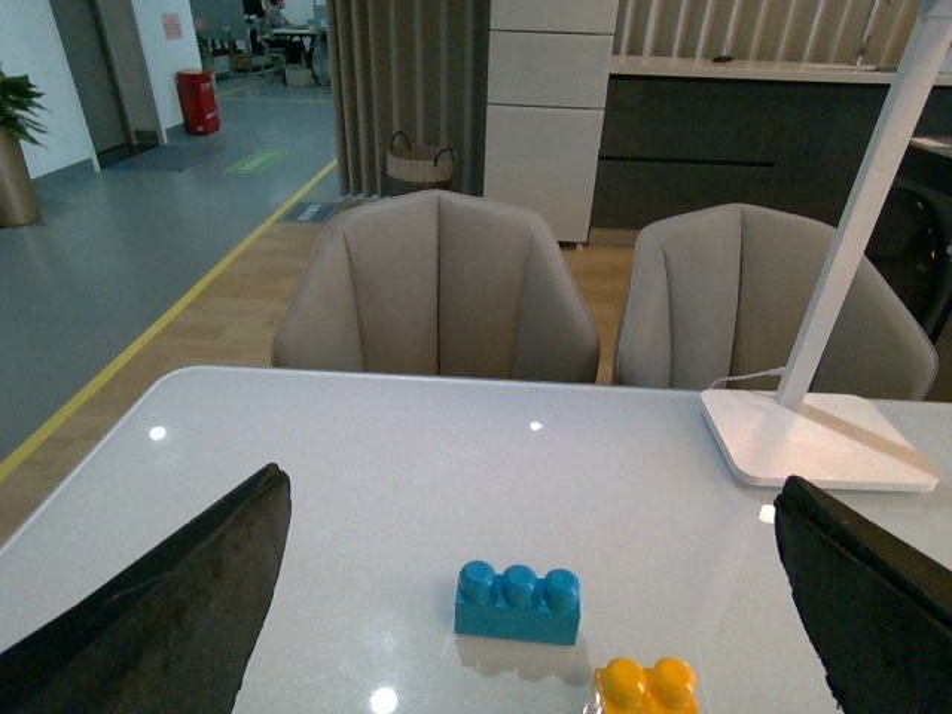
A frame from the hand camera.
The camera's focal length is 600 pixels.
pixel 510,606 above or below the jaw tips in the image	below
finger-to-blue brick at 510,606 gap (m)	0.379
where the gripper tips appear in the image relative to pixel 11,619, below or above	above
